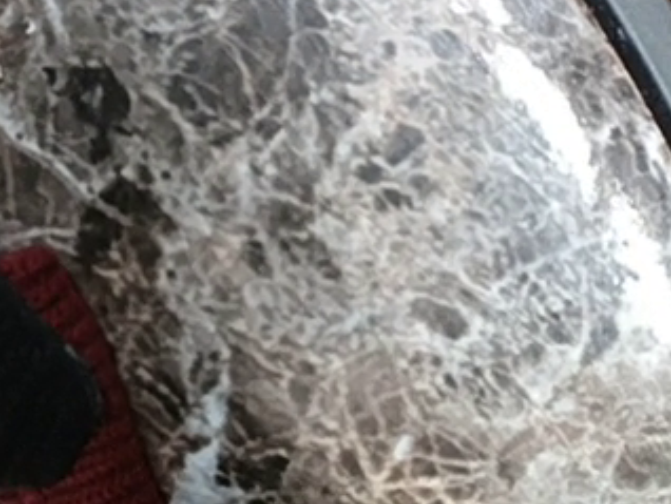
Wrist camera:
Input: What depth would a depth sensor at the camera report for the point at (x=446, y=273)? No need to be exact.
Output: 93 millimetres
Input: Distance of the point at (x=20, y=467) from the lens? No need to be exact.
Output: 79 millimetres
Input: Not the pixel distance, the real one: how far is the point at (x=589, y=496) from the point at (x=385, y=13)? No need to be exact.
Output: 73 millimetres
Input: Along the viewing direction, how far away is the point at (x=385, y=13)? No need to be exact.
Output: 88 millimetres
